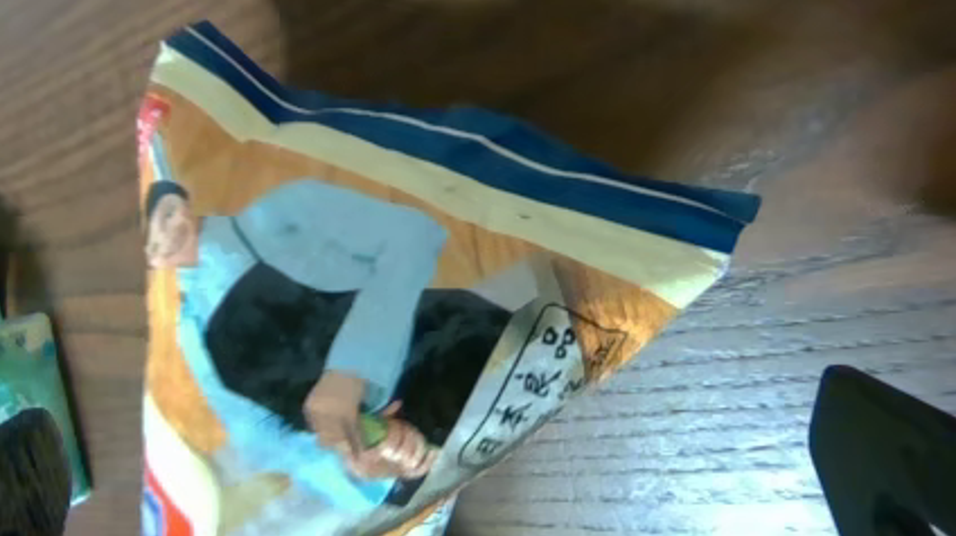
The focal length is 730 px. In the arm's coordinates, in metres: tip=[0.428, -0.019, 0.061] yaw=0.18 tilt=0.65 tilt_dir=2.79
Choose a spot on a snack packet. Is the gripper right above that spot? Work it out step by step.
Snack packet: pixel (415, 269)
Going straight down, the gripper lands at: (434, 440)
Gap right in the image: about -0.009 m
Gap up in the image: about 0.021 m
Image right, in the arm's axes = (cos(yaw), sin(yaw)) = (cos(0.18), sin(0.18)) = (0.984, 0.179)
Image up, in the arm's axes = (-sin(yaw), cos(yaw)) = (-0.179, 0.984)
Move = gap right * image right + gap up * image up = -0.009 * (0.984, 0.179) + 0.021 * (-0.179, 0.984) = (-0.013, 0.019) m
Target = tip + move = (0.428, -0.019) + (-0.013, 0.019) = (0.415, 0.000) m
Distance to move = sqrt((-0.013)^2 + 0.019^2) = 0.023 m
Lined up (within 0.02 m)? 0.023 >= 0.02, so no
